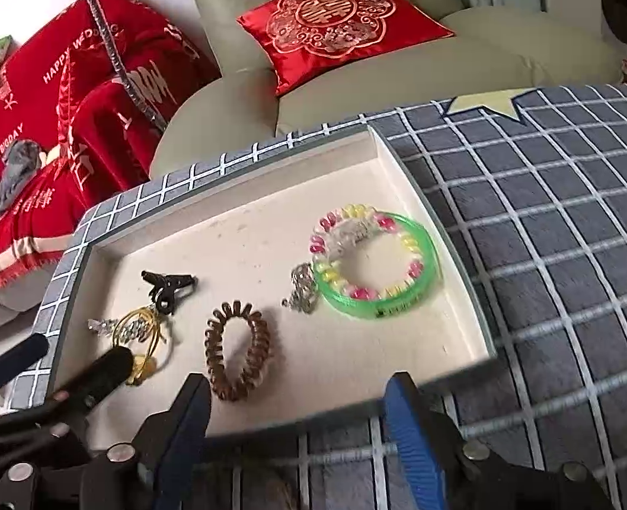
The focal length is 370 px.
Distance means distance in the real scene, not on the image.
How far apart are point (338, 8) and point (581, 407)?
86.7 centimetres

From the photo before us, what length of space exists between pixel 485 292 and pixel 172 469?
185 mm

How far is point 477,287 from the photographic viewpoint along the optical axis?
199 millimetres

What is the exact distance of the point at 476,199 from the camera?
0.793 ft

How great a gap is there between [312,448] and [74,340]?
22.0 cm

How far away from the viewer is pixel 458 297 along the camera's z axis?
183 millimetres

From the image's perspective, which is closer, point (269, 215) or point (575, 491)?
point (575, 491)

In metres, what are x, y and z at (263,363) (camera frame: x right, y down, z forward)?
(-0.028, 0.060, 0.195)

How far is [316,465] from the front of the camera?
16.2 cm

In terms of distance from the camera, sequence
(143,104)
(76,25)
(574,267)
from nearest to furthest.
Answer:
(574,267) → (143,104) → (76,25)

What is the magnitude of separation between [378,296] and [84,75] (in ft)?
3.281

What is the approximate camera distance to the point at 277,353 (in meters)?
0.209

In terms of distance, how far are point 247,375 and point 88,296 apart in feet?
0.654

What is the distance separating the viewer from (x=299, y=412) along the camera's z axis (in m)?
0.181

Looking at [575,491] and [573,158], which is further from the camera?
[573,158]

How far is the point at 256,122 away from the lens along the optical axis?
61.0cm

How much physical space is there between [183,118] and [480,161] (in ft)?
1.991

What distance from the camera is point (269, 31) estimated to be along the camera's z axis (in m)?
0.775

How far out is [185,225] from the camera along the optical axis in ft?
1.045

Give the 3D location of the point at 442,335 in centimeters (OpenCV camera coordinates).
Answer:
(7.1, 4.3, 18.6)

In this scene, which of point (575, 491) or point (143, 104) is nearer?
point (575, 491)

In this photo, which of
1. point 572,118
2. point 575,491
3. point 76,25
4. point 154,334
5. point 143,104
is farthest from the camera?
point 76,25

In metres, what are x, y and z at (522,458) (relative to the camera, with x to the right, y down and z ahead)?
(0.101, 0.093, 0.132)
